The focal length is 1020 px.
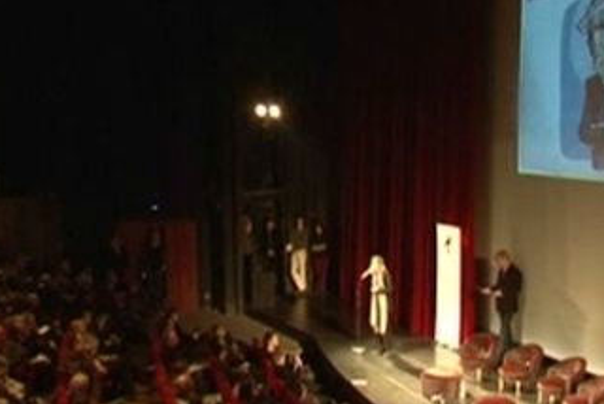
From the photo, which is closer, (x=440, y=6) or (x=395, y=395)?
(x=395, y=395)

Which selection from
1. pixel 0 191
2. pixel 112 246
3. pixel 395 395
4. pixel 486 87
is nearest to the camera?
pixel 395 395

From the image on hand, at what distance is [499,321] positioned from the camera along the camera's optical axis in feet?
32.4

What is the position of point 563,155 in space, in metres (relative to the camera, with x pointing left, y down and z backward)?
(-2.26, -0.40, -8.88)

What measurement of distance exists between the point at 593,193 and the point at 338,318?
12.8 feet

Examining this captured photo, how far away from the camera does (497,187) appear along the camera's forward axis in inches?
393

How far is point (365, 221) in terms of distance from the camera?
1229 cm

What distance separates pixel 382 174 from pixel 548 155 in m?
3.03

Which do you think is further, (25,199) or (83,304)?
(25,199)

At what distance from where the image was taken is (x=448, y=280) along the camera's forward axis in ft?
33.7

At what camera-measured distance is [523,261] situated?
376 inches

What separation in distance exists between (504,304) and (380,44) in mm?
3797

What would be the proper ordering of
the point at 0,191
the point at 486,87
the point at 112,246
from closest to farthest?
the point at 486,87
the point at 112,246
the point at 0,191

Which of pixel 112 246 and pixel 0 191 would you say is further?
pixel 0 191

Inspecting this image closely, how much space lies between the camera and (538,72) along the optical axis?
9.20 metres

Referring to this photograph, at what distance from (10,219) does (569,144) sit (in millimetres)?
8020

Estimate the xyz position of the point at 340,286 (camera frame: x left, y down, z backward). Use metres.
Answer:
(-0.50, 1.08, -13.04)

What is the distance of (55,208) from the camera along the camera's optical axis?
14241 millimetres

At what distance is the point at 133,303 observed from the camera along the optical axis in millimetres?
11555

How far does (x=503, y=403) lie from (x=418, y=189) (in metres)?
3.76

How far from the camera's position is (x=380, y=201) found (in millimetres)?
11892

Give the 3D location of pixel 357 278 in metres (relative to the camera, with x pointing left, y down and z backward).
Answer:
(-0.68, 0.94, -12.51)

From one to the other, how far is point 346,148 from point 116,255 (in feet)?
10.2
